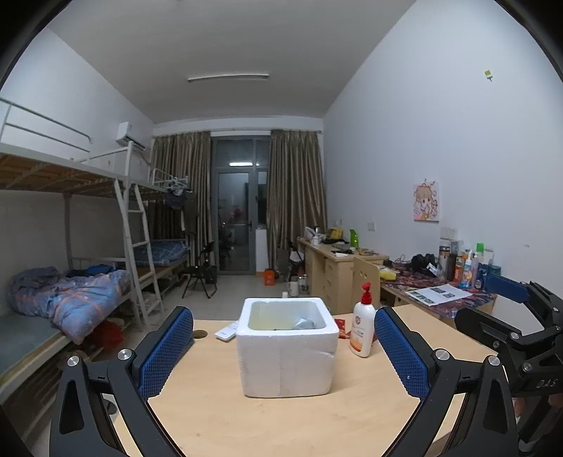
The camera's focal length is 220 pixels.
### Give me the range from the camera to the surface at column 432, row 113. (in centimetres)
107.4 cm

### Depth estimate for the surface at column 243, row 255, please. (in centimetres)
388.8 cm

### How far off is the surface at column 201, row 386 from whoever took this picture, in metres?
0.359 m

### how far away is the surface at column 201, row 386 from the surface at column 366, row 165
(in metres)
2.502 m

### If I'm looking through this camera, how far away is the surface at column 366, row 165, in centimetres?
224.1 cm

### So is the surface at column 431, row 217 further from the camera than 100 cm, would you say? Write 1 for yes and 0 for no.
1

